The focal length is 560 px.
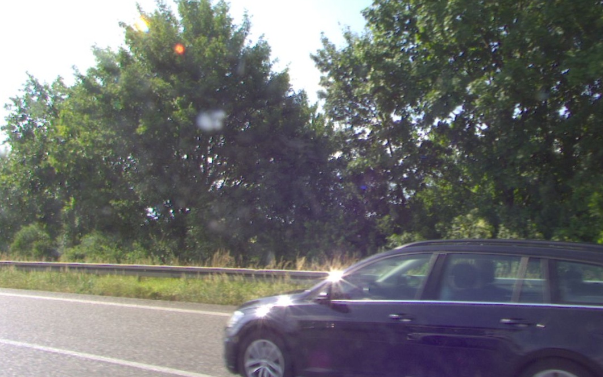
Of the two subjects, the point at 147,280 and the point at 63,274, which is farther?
the point at 63,274

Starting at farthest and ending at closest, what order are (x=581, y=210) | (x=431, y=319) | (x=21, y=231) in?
(x=21, y=231), (x=581, y=210), (x=431, y=319)

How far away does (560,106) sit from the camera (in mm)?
16295

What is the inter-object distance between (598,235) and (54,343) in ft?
35.1

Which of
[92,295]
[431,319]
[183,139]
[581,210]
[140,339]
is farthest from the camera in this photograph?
[183,139]

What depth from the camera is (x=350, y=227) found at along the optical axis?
15226 mm

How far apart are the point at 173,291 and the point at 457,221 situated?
23.6 ft

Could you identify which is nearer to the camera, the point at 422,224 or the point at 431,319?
the point at 431,319

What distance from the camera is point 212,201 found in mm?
20330

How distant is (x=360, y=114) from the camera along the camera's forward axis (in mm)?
16020

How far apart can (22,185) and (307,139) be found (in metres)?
15.1

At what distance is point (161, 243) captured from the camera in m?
20.2

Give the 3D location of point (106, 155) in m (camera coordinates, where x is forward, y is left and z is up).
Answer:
(23.33, 7.77, 1.23)

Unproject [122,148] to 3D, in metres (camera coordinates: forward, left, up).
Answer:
(22.77, 6.97, 1.45)

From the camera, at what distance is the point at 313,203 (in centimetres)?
1950

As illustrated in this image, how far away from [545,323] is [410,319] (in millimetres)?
1035

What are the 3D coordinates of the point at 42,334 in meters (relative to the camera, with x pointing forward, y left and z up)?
(8.94, 4.02, -2.20)

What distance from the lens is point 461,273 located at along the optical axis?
4.55 m

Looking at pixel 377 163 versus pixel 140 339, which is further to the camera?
pixel 377 163

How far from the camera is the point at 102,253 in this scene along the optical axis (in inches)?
824

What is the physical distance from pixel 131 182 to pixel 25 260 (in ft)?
19.9

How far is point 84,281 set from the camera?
16898 mm

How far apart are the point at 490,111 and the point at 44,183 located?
2170cm
